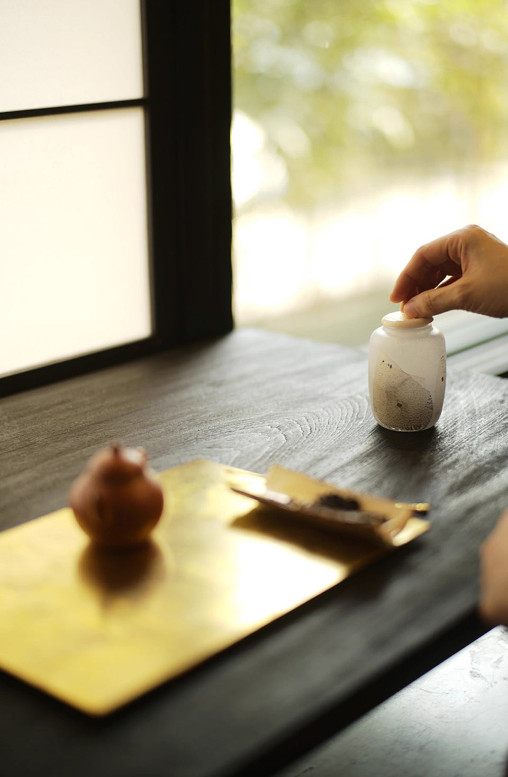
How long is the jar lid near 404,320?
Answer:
0.05 m
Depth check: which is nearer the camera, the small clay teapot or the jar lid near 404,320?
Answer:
the small clay teapot
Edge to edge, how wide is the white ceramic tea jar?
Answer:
0.08 m
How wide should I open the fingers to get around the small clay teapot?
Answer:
0.07 m
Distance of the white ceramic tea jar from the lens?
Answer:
1.35 m
